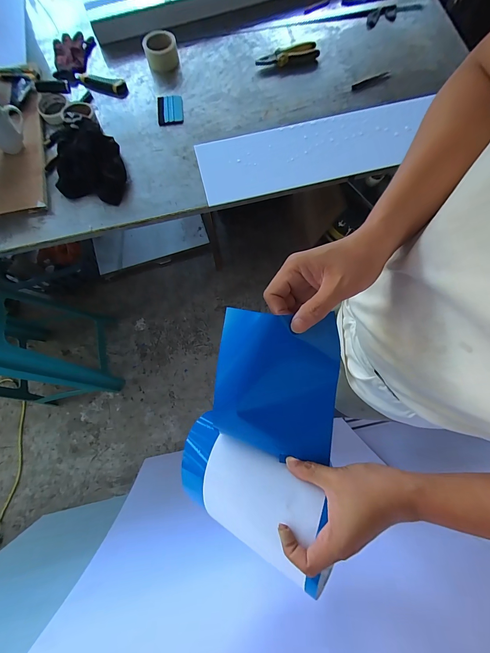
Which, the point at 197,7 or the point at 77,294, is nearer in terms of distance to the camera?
the point at 197,7

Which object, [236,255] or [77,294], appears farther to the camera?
[236,255]

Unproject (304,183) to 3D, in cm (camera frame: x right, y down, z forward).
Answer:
(15.7, -37.8, 75.9)

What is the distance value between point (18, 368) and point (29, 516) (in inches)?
31.77

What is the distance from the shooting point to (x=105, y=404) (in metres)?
1.323

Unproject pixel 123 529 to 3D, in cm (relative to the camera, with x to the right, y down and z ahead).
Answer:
(-36.9, 61.6, 85.9)

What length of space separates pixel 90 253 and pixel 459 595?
1.625 m

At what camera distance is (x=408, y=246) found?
0.328 meters

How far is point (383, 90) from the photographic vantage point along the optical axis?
2.751 ft

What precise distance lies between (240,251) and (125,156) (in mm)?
828

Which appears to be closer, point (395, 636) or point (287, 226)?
point (395, 636)

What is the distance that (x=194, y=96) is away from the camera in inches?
32.76

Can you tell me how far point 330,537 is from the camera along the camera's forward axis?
0.284 meters

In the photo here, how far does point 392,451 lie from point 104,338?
50.47 inches

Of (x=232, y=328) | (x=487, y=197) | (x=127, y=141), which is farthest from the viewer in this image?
(x=127, y=141)

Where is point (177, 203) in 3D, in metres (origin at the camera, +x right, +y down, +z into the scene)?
(-0.176, -0.321, 0.749)

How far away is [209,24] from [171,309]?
1.070 m

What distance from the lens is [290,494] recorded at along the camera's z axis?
0.331m

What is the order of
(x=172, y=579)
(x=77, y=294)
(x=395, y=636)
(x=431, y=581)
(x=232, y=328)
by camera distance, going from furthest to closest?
(x=77, y=294) → (x=172, y=579) → (x=431, y=581) → (x=395, y=636) → (x=232, y=328)

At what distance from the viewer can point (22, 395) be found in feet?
3.629

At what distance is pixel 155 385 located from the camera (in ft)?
4.397

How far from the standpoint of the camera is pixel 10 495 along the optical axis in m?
1.221

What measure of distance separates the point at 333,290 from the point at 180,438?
1220mm
